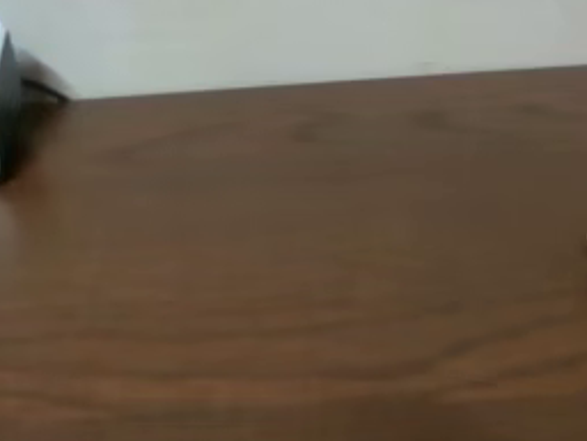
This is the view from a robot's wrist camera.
Operator: Is the surface at [138, 145] at less than 100 cm from the camera?
(A) No (B) Yes
Robot: (B) Yes
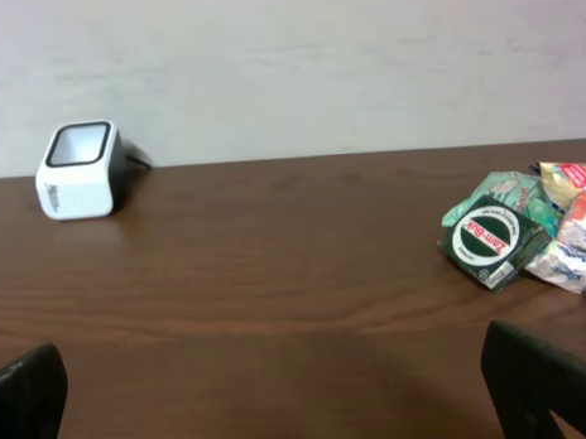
Operator: Is the surface at [210, 419] at less than 20 cm from the camera?
(A) Yes (B) No
Robot: (B) No
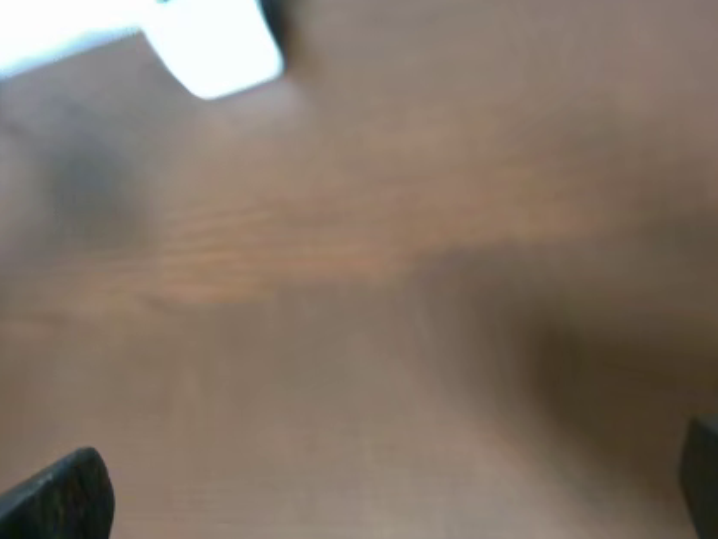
Operator: Is the surface at [69, 379] at less than 86 cm from the camera?
(A) Yes (B) No
Robot: (A) Yes
